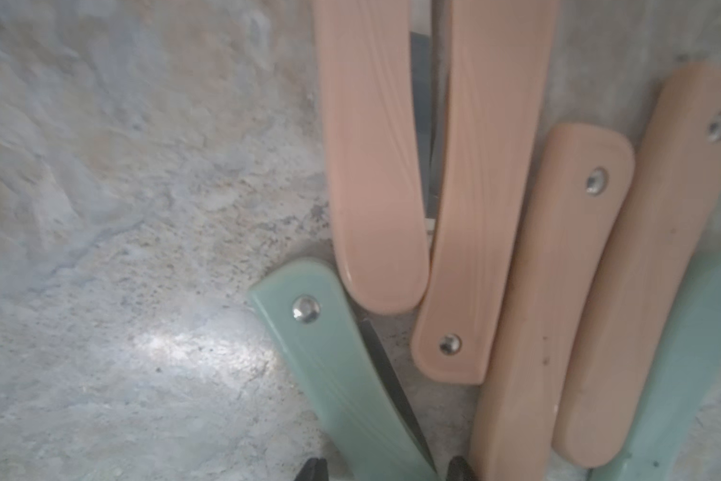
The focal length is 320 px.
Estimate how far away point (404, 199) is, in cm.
7.4
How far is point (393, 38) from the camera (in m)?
0.07
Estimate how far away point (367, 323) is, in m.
0.09
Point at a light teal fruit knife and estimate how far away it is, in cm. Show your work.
Location: (352, 389)
Edges: (325, 431), (400, 390)
Size in the image = √((400 − 325)² + (431 − 390)²) = 85 px
True size ≈ 2.4 cm
Depth = focal length × true size / size in the image = 320 × 2.4 / 85 = 9.0 cm
